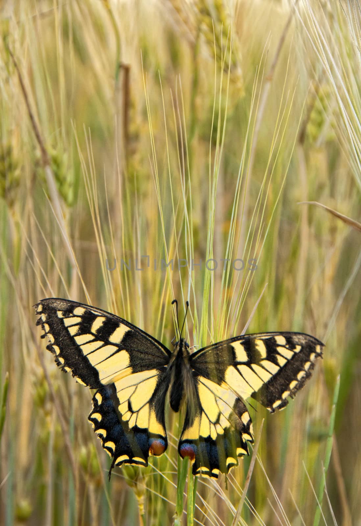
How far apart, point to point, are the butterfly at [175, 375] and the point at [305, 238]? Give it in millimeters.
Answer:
From the butterfly at [175, 375] to the point at [305, 238] it is 61 mm.
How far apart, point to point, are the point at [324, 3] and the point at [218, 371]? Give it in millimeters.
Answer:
From the point at [324, 3] to the point at [218, 371] it is 109 mm.
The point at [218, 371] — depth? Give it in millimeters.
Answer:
Seen from the camera, the point at [218, 371] lies at a depth of 140 mm.
